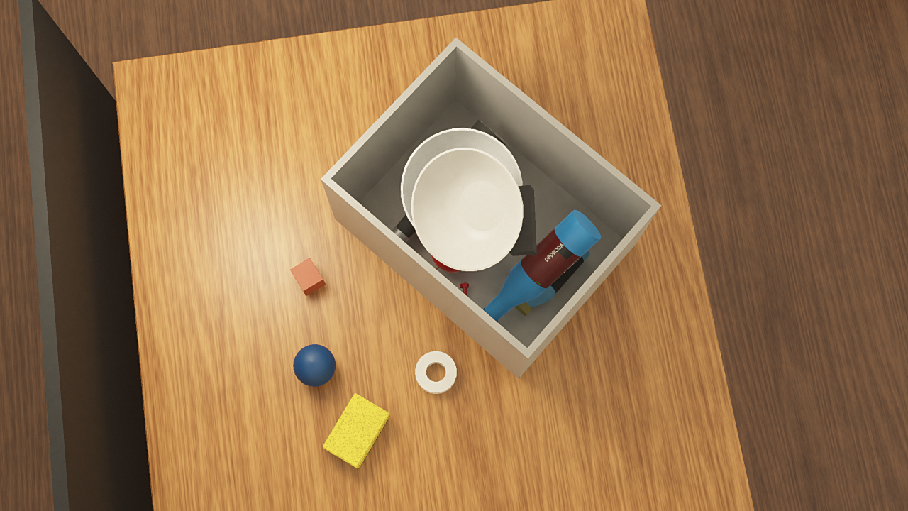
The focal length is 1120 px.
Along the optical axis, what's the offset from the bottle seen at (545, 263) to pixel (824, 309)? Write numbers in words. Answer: Ninety-two centimetres
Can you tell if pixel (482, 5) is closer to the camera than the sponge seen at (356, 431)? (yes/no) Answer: No
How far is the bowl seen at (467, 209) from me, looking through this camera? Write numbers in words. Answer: One hundred sixty-nine centimetres
